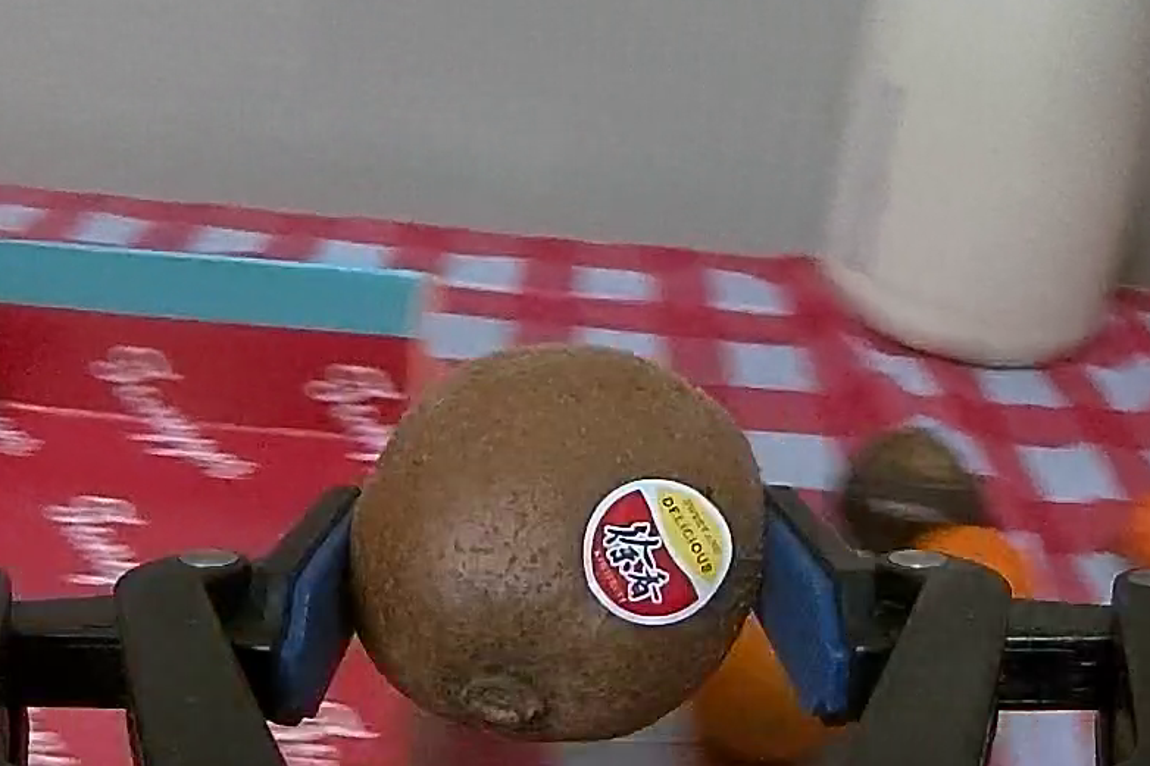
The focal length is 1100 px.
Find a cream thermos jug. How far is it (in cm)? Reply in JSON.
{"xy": [991, 147], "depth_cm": 37.1}
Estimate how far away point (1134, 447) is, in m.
0.352
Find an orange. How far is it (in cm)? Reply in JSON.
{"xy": [747, 710], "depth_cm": 21.4}
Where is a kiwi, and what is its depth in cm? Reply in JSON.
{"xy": [509, 612], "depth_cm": 11.2}
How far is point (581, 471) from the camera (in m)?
0.119
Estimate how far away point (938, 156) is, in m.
0.382
